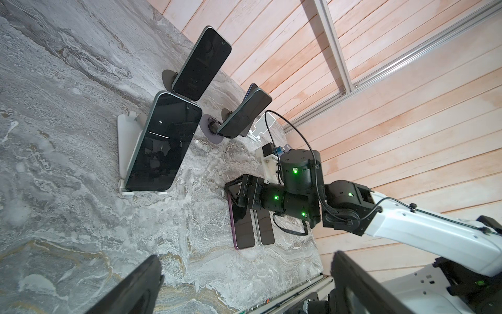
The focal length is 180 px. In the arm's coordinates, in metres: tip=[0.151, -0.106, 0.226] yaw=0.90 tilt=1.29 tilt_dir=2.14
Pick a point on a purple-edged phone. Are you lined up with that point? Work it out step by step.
Purple-edged phone: at (243, 233)
Going straight down, the gripper lands at: (103, 293)
Error right in the image ~ 0.238 m
Error up in the image ~ 0.120 m
Image right, in the arm's axes = (cos(yaw), sin(yaw)) = (cos(0.90), sin(0.90)) = (0.622, 0.783)
Image up, in the arm's axes = (-sin(yaw), cos(yaw)) = (-0.783, 0.622)
Move = error right * image right + error up * image up = 0.238 * (0.622, 0.783) + 0.120 * (-0.783, 0.622) = (0.054, 0.261) m
New position = tip + move = (0.151, -0.106) + (0.054, 0.261) = (0.205, 0.155) m
Distance to move = sqrt(0.054**2 + 0.261**2) = 0.267 m
Lined up (within 0.02 m)? 0.267 >= 0.02, so no
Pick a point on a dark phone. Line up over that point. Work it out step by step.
Dark phone: at (263, 223)
Going straight down, the gripper lands at: (103, 293)
Error right in the image ~ 0.325 m
Error up in the image ~ 0.168 m
Image right, in the arm's axes = (cos(yaw), sin(yaw)) = (cos(0.90), sin(0.90)) = (0.622, 0.783)
Image up, in the arm's axes = (-sin(yaw), cos(yaw)) = (-0.783, 0.622)
Move = error right * image right + error up * image up = 0.325 * (0.622, 0.783) + 0.168 * (-0.783, 0.622) = (0.071, 0.359) m
New position = tip + move = (0.151, -0.106) + (0.071, 0.359) = (0.222, 0.253) m
Distance to move = sqrt(0.071**2 + 0.359**2) = 0.366 m
Lined up before the move (within 0.02 m)? 0.366 >= 0.02, so no
